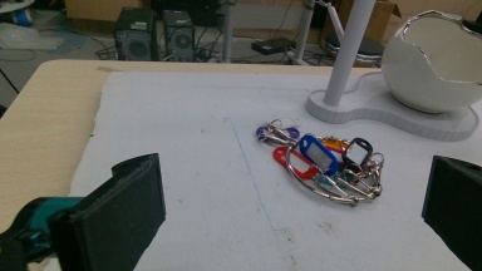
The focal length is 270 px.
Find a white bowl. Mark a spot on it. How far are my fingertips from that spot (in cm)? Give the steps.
Where the fingertips would meet: pixel (289, 168), depth: about 11.4 cm
White bowl: pixel (442, 65), depth: about 38.9 cm
Ahead = object depth - fingertip depth = 38.9 - 11.4 = 27.5 cm
Right of the fingertips: about 24.4 cm
Down from the fingertips: about -12.9 cm
Straight-line distance = sqrt(ahead^2 + right^2 + down^2) = sqrt(27.5^2 + 24.4^2 + (-12.9)^2) = 39.0 cm
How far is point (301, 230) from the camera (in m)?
0.201
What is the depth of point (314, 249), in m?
0.190
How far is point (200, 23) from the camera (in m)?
2.213
